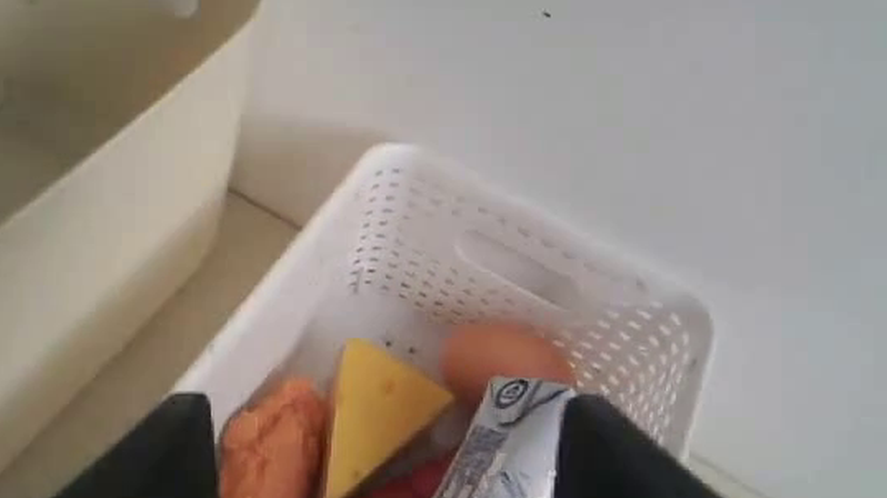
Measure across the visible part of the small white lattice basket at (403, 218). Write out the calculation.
Real size ≈ 16.1 cm
Opposite edges: (263, 281), (706, 311)
Apparent size = sqrt((706 - 263)^2 + (311 - 281)^2) = 444 px
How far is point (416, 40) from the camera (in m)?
0.291
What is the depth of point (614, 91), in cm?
26.7
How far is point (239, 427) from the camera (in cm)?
29.8
